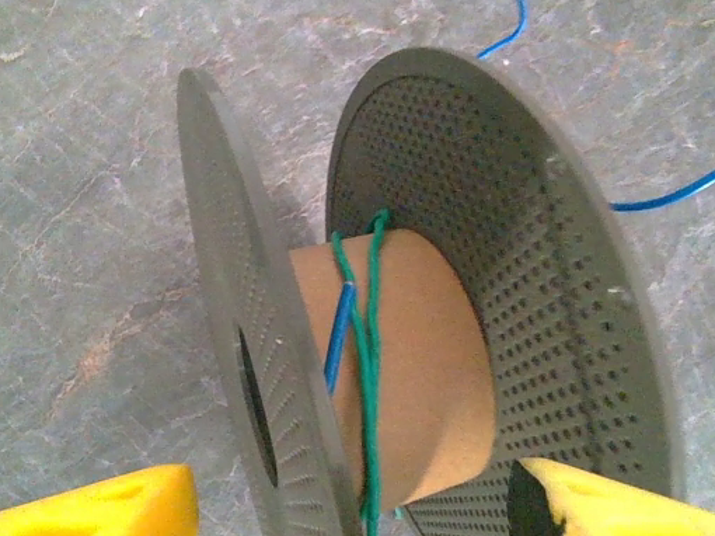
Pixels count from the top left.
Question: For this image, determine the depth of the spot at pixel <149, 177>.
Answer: Depth: 0.262 meters.

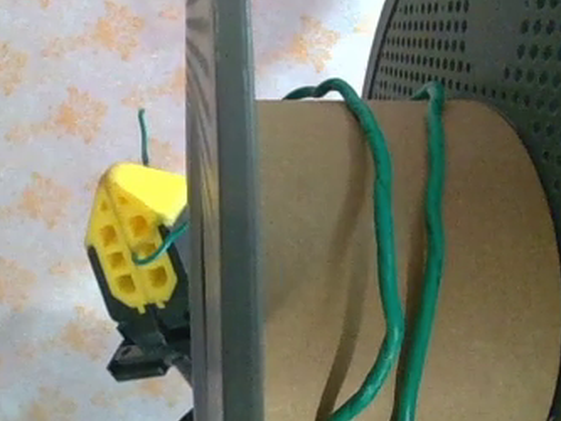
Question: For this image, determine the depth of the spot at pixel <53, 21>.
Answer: Depth: 0.660 meters.

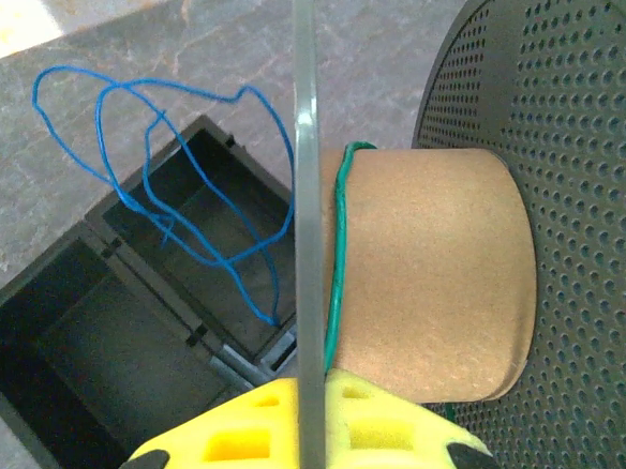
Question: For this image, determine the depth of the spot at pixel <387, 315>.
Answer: Depth: 0.109 meters.

